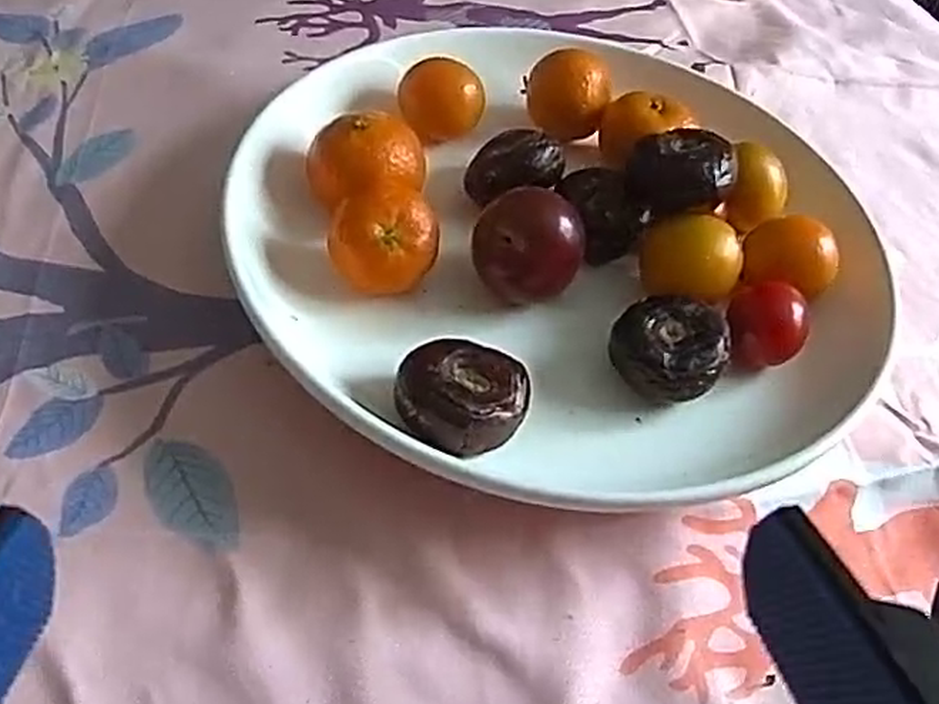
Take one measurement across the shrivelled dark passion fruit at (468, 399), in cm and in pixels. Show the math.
True size ~ 3.9 cm
Opposite edges: (397, 376), (522, 418)
Size in the image = sqrt((522 - 397)**2 + (418 - 376)**2) = 132 px
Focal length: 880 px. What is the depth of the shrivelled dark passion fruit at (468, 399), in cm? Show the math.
Depth = focal length * true size / size in the image = 880 * 3.9 / 132 = 26.0 cm
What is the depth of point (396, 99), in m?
0.381
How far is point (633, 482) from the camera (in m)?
0.256
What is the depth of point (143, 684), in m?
0.210
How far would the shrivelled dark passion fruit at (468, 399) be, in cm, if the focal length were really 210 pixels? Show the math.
Depth = focal length * true size / size in the image = 210 * 3.9 / 132 = 6.2 cm
